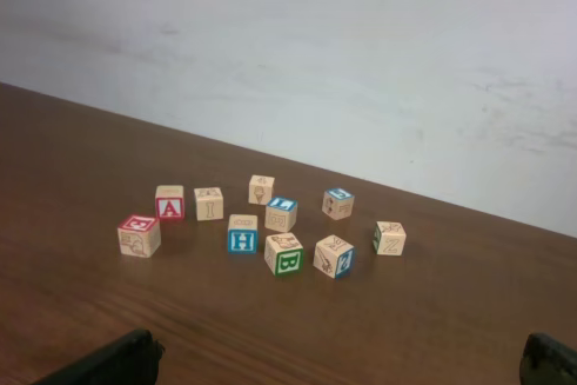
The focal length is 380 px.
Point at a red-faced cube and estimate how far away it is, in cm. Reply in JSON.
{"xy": [169, 193], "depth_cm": 44.6}
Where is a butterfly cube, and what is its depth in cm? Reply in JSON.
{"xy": [284, 251], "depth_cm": 38.2}
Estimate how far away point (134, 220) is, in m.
0.388
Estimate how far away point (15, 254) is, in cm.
36.2
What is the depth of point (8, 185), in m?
0.466
